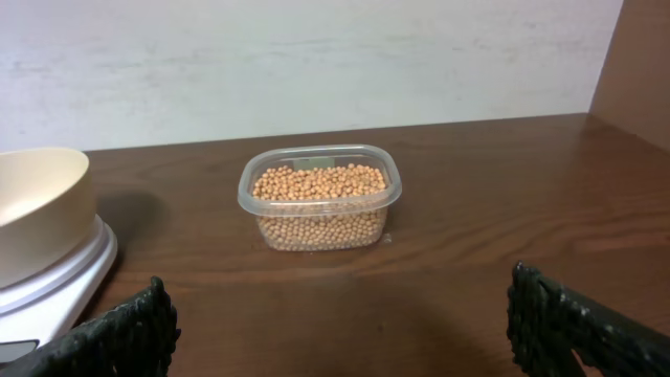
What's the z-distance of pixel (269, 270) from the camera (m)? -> 0.331 meters
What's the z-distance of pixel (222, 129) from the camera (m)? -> 0.595 meters
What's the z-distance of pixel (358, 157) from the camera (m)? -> 0.392 meters
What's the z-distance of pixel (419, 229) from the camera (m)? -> 0.373 meters
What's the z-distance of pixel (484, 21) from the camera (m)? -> 0.540 meters
